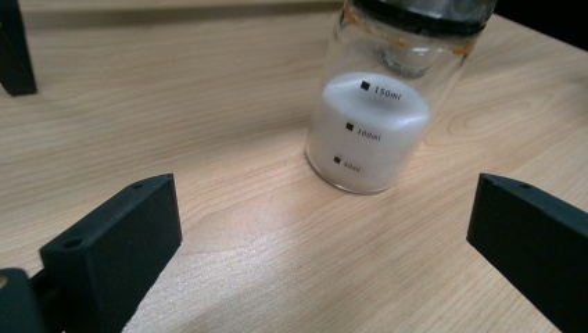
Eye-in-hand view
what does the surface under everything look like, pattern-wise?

it has a light brown wood grain pattern.

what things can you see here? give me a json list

["glass jar with white contents", "wooden surface", "black gripper fingers"]

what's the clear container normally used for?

it's normally used for holding or storing things like food, powders or liquids.

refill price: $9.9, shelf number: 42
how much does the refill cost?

the refill costs $9.9.

The spot at <379, 232> and the spot at <513, 71>: which is further from the camera?

The spot at <513, 71>

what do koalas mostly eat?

koalas mostly eat eucalyptus leaves.

